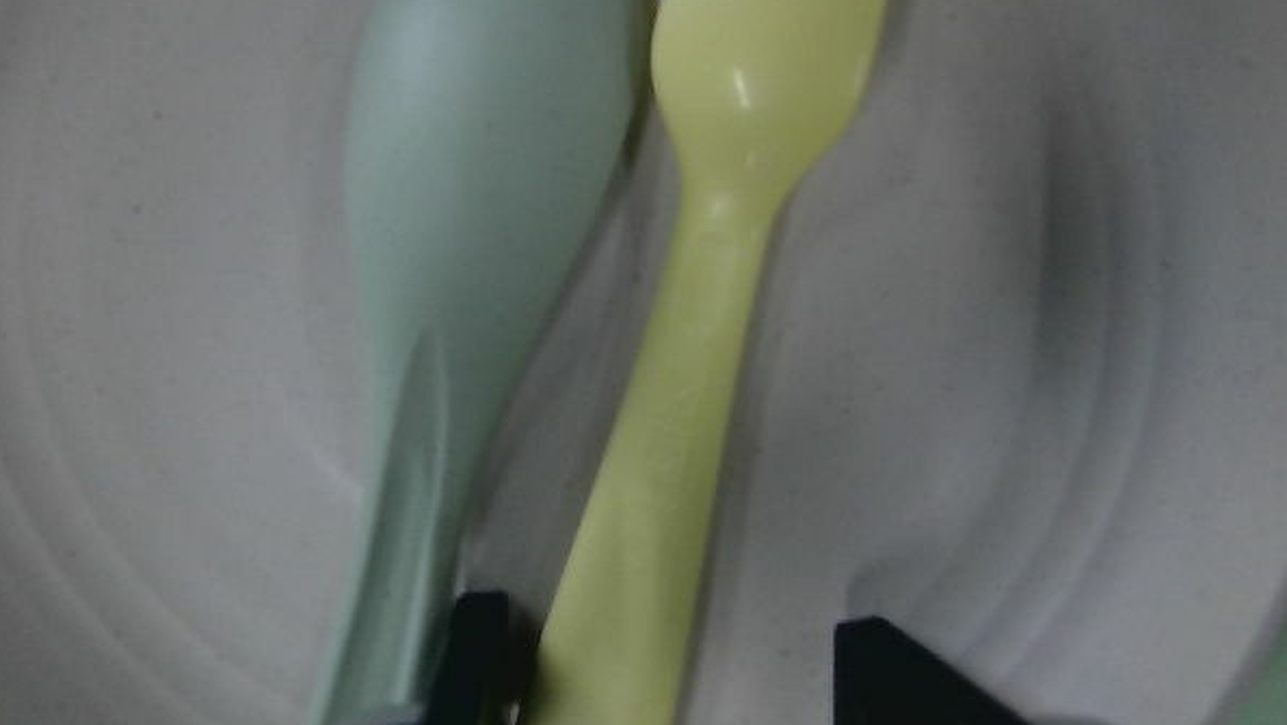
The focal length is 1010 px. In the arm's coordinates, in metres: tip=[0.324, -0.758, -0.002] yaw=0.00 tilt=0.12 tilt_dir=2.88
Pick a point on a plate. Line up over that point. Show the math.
Plate: at (1011, 425)
Going straight down, the gripper lands at: (673, 648)
Error right in the image ≈ 0.048 m
Error up in the image ≈ 0.038 m
Image right, in the arm's axes = (cos(yaw), sin(yaw)) = (cos(0.00), sin(0.00)) = (1.000, 0.000)
Image up, in the arm's axes = (-sin(yaw), cos(yaw)) = (0.000, 1.000)
Move = error right * image right + error up * image up = 0.048 * (1.000, 0.000) + 0.038 * (0.000, 1.000) = (0.048, 0.038) m
Goal = tip + move = (0.324, -0.758) + (0.048, 0.038) = (0.372, -0.720) m
Length of the move = sqrt(0.048^2 + 0.038^2) = 0.061 m
Lined up before moving (within 0.02 m)? 0.061 >= 0.02, so no
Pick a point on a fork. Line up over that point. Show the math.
Fork: at (771, 18)
Going straight down, the gripper lands at: (673, 648)
Error right in the image ≈ 0.015 m
Error up in the image ≈ 0.096 m
Image right, in the arm's axes = (cos(yaw), sin(yaw)) = (cos(0.00), sin(0.00)) = (1.000, 0.000)
Image up, in the arm's axes = (-sin(yaw), cos(yaw)) = (0.000, 1.000)
Move = error right * image right + error up * image up = 0.015 * (1.000, 0.000) + 0.096 * (0.000, 1.000) = (0.015, 0.096) m
Goal = tip + move = (0.324, -0.758) + (0.015, 0.096) = (0.339, -0.662) m
Length of the move = sqrt(0.015^2 + 0.096^2) = 0.097 m
Lined up before moving (within 0.02 m)? 0.097 >= 0.02, so no
